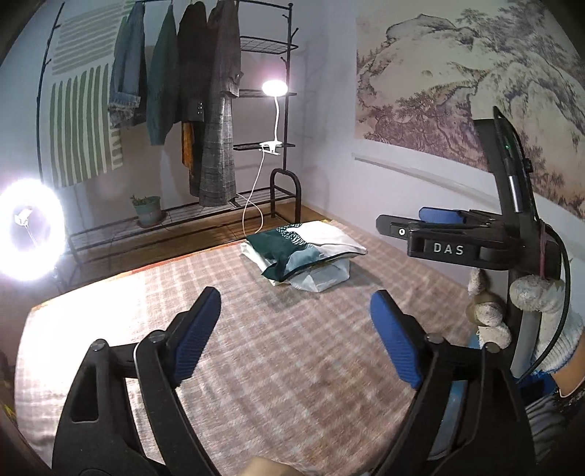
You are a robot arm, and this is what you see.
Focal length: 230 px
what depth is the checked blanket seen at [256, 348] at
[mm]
About 345 mm
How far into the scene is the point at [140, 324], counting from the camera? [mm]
About 351 mm
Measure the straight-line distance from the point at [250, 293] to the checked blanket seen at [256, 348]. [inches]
About 5.7 in
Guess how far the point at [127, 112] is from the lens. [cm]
About 57.0 cm
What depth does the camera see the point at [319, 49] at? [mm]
About 1210 mm
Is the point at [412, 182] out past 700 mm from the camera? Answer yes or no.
Yes
